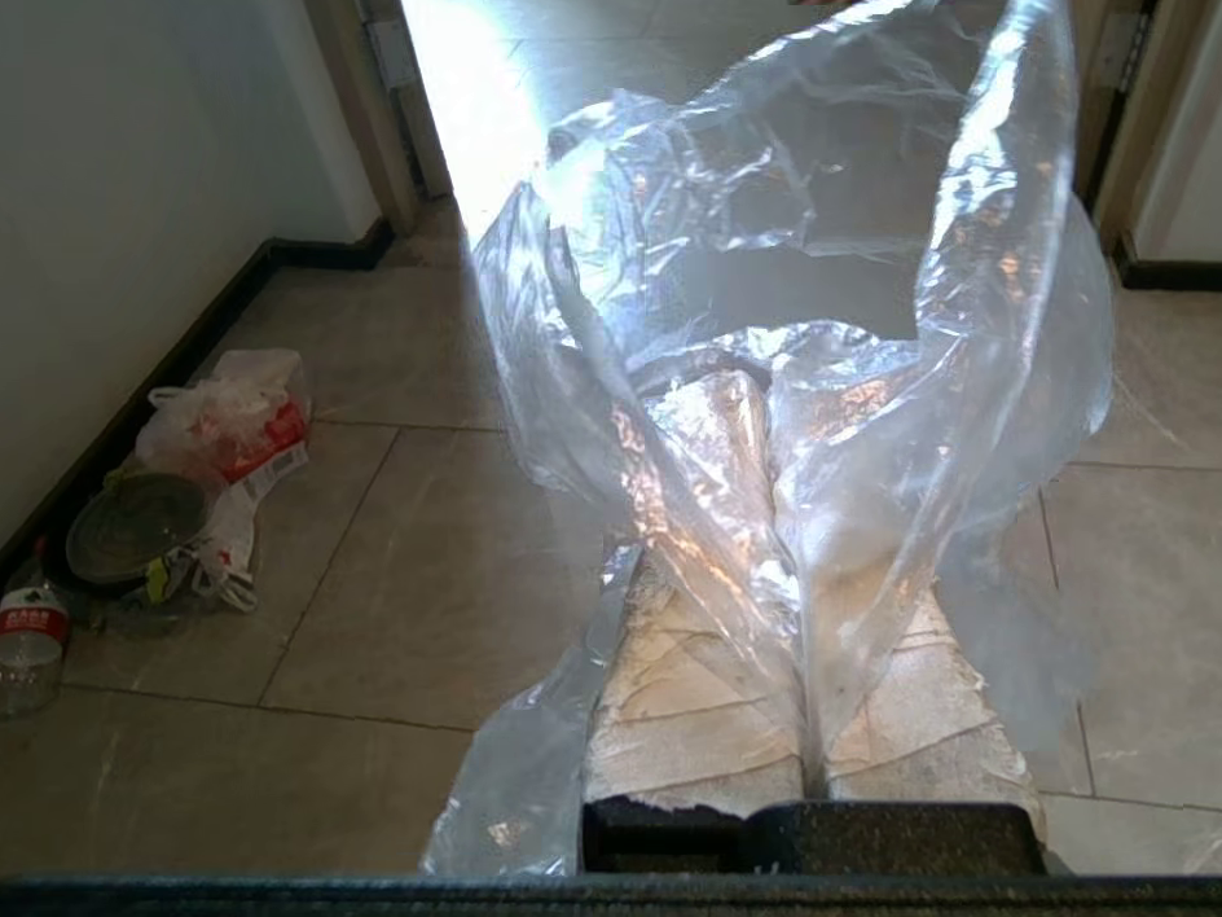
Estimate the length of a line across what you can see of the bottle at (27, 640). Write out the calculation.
Real size: about 14.9 cm
Edges: (10, 717), (43, 574)
Size in pixels = sqrt((43 - 10)^2 + (717 - 574)^2) = 147 px
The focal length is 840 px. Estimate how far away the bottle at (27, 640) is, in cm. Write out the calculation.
Distance from the camera = focal length * real size / size in pixels = 840 * 14.9 / 147 = 85.1 cm
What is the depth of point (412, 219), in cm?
146.8
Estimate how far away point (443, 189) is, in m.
1.519
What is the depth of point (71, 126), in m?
1.018
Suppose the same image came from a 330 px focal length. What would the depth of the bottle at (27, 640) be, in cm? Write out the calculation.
Distance from the camera = focal length * real size / size in pixels = 330 * 14.9 / 147 = 33.4 cm
